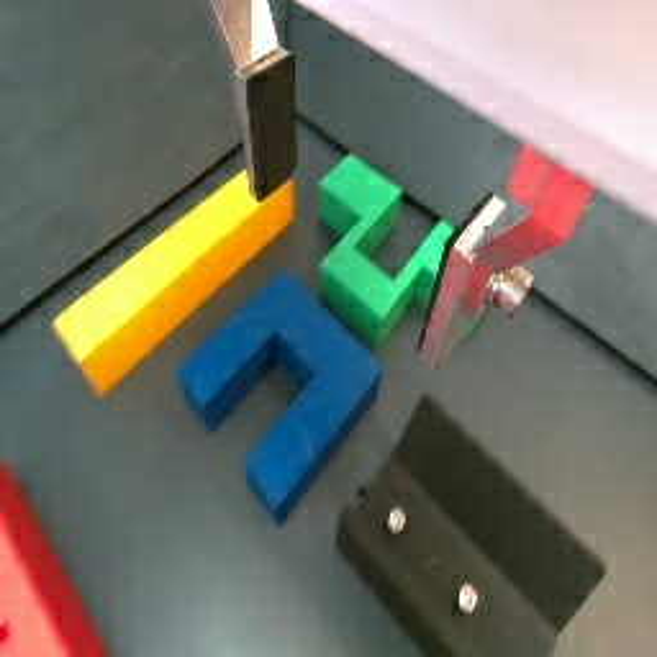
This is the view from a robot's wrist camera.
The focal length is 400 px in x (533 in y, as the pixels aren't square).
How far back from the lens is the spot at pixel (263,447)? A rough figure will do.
About 247 mm.
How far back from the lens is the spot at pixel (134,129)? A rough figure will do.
About 359 mm.
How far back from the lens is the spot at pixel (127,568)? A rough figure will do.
About 242 mm.
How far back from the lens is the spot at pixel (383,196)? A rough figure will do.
About 353 mm.
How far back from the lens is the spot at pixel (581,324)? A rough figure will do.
About 327 mm.
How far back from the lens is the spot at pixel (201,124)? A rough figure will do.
About 394 mm.
